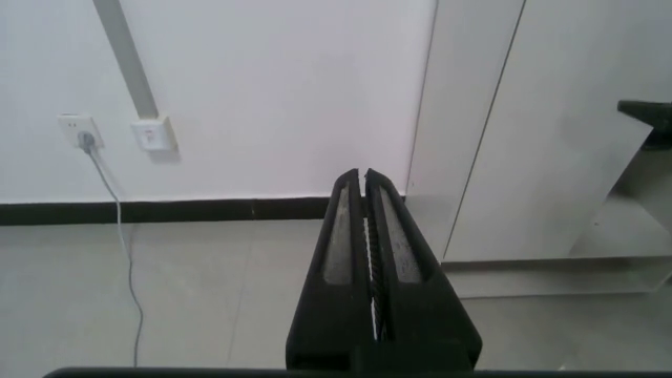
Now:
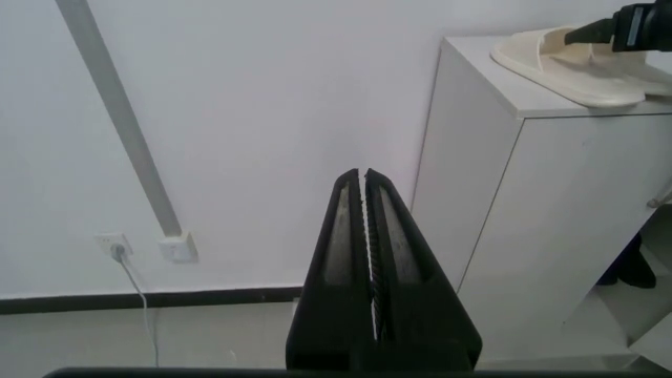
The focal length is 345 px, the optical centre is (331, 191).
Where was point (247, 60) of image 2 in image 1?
out of view
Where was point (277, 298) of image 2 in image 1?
[269, 215]
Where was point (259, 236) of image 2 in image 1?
[248, 123]
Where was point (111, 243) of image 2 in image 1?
[78, 129]
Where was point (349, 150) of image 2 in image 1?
out of view
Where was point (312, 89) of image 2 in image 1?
out of view
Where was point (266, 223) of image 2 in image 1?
[255, 103]
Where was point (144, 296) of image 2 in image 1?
[119, 205]
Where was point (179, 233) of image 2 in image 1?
[155, 115]
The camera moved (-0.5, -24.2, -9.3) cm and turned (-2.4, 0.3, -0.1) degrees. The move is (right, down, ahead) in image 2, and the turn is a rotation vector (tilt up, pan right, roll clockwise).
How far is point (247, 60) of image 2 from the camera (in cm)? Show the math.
Match in image 1: out of view, so can't triangulate
Estimated depth ~ 49.5 cm
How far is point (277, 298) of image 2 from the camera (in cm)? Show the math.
Match in image 1: (269, 215)
Lens distortion: small
With the camera's turn undone = (269, 215) rotated by (2.4, -0.3, 0.1) degrees = (267, 200)
Disparity in y = 200 - 298 = -98 px
Pixels from centre = 200 - 191 = 9 px
Depth = (focal length * move down - pixels from centre * move ahead) / disparity = (345 * (-24.2) - 9 * (-9.3)) / (-98) = (-8349 - (-83.7)) / (-98) = -8265.3 / (-98) = 84.3 cm
